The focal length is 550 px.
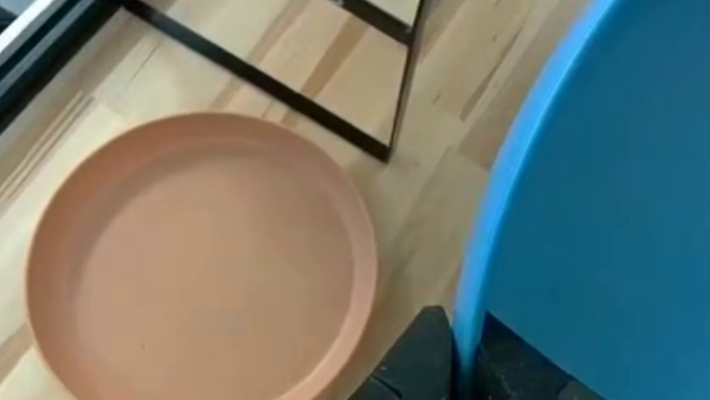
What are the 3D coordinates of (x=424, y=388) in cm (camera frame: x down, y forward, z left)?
(2.4, 6.9, -0.9)

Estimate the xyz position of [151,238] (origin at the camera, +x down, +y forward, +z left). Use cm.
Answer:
(2.3, 33.2, 11.8)

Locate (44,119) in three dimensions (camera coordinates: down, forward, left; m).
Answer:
(-0.048, 0.357, 0.188)

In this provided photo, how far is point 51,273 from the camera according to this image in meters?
0.32

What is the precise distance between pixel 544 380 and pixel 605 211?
69 millimetres

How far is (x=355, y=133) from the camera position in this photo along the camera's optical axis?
14.22 inches

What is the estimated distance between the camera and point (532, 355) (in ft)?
0.26

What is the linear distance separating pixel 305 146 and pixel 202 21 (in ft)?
0.40

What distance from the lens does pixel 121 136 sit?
0.33m

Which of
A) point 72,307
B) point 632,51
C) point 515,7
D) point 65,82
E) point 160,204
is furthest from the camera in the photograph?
point 515,7

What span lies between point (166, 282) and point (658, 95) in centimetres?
27.7

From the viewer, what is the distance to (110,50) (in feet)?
1.23

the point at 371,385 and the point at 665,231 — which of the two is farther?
the point at 665,231

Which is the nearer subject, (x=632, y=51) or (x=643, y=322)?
(x=632, y=51)

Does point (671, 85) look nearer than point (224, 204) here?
Yes

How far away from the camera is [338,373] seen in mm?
296

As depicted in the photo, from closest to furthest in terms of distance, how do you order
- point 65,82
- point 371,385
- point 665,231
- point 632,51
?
point 371,385 → point 632,51 → point 665,231 → point 65,82

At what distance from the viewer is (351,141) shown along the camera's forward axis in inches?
14.13

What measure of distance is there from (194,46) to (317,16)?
8.5 centimetres

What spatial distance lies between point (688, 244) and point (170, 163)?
0.29 meters

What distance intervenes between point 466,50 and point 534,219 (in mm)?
300

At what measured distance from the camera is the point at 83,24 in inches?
14.49

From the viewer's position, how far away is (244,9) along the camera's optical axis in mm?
391
